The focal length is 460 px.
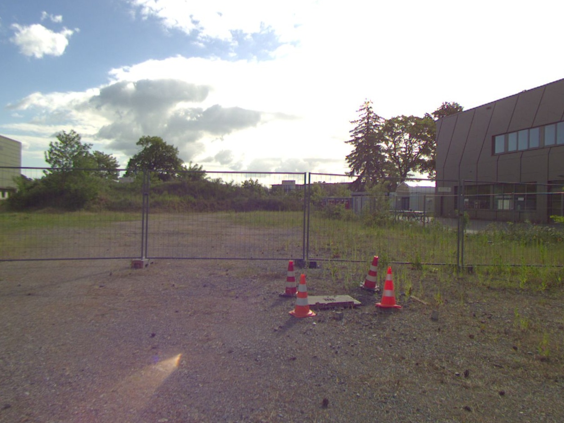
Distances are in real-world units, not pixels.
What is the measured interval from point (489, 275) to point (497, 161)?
112 feet

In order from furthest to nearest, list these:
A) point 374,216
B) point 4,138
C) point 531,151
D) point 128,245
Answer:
1. point 4,138
2. point 531,151
3. point 374,216
4. point 128,245

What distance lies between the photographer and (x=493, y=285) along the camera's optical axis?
8.16m

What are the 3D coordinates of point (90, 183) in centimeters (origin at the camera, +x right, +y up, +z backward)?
(-2144, 303, -4975)

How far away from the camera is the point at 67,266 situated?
29.9 ft

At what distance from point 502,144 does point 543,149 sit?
20.9ft

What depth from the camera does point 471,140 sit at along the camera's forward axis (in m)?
43.2

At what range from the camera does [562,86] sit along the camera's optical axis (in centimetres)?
3295

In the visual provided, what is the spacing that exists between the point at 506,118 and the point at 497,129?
1346mm

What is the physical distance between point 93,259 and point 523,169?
35.5 m

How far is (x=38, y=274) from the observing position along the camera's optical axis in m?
8.13

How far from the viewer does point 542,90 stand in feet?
114

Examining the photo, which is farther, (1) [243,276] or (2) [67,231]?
(2) [67,231]

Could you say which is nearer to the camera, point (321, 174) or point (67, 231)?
point (321, 174)

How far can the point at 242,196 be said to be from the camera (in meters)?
67.7

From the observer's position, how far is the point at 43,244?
41.0 feet

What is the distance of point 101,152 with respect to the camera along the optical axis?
71139mm

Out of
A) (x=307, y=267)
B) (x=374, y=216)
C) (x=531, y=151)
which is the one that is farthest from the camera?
(x=531, y=151)

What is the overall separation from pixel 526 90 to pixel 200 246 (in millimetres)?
32997

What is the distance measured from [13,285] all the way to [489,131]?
1620 inches

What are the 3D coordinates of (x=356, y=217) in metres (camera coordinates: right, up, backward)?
(5.19, -0.41, -32.57)

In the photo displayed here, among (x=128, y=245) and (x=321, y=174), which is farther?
(x=128, y=245)

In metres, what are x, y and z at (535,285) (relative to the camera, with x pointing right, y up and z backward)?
(4.48, -1.26, -8.39)
